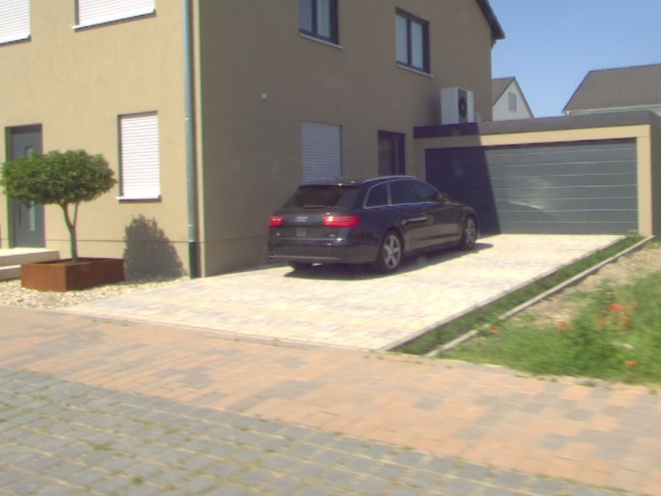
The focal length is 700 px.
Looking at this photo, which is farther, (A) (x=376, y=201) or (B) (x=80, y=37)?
(B) (x=80, y=37)

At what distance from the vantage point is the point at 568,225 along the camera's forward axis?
49.3 ft

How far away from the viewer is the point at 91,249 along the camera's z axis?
41.1ft

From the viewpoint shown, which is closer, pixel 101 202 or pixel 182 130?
pixel 182 130

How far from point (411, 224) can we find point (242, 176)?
2.95 meters

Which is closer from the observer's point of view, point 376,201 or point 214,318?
point 214,318

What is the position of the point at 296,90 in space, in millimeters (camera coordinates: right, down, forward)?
(-612, -2819, 12918)

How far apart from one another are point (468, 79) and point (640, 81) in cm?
2919

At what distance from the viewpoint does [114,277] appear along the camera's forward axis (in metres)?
10.8

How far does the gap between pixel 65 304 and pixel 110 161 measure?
354 cm

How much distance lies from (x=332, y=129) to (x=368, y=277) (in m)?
4.52

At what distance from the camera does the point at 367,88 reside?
1500 cm

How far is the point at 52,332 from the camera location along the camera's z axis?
25.0 ft

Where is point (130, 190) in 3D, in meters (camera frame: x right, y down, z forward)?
(-3.29, -0.94, 11.98)

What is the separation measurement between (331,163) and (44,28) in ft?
18.8

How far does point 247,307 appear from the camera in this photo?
8602 millimetres

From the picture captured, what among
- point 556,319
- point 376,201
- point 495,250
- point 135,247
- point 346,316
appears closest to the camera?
point 556,319

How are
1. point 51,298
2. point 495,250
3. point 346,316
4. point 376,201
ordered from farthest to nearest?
point 495,250
point 376,201
point 51,298
point 346,316

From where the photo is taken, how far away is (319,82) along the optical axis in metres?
13.5

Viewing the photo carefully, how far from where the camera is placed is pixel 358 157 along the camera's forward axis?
14.8 m

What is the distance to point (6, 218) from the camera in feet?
45.3

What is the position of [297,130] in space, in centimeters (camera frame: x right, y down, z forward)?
(-60, -210, 1296)

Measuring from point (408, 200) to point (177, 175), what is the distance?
12.1ft
